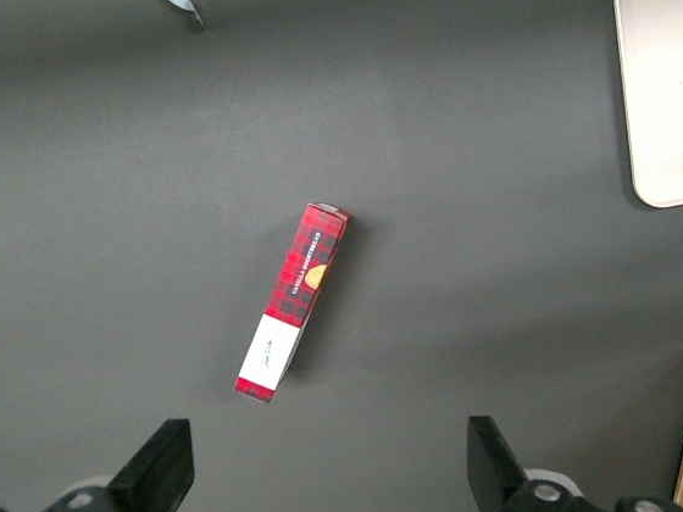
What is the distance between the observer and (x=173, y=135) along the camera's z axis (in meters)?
0.547

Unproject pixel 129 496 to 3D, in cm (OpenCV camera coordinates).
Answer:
(-4.7, 5.4, 10.5)

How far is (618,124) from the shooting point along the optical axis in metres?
0.513

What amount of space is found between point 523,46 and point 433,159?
152mm

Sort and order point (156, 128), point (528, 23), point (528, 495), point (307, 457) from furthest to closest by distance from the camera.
point (307, 457), point (156, 128), point (528, 23), point (528, 495)

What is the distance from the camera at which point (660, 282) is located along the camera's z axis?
53.2 cm

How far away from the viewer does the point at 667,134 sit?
0.511m

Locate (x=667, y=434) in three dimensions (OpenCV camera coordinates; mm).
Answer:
(401, 220, 557)

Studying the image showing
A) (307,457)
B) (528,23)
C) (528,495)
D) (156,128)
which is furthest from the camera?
(307,457)

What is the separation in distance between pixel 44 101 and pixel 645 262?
71.1 cm

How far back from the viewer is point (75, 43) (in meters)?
0.537

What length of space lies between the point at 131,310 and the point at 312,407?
0.250m

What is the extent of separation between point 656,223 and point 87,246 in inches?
26.09

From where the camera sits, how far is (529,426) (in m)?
0.568

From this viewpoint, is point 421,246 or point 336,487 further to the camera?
point 336,487

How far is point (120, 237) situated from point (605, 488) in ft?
2.253

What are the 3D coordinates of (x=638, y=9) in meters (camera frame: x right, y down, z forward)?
(0.317, -0.263, 0.496)

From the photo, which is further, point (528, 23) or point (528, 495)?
point (528, 23)

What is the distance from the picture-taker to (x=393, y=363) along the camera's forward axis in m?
0.567

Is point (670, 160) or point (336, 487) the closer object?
point (670, 160)

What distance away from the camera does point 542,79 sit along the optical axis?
51.2cm

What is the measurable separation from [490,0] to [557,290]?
32.9 centimetres

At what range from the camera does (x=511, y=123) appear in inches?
20.46
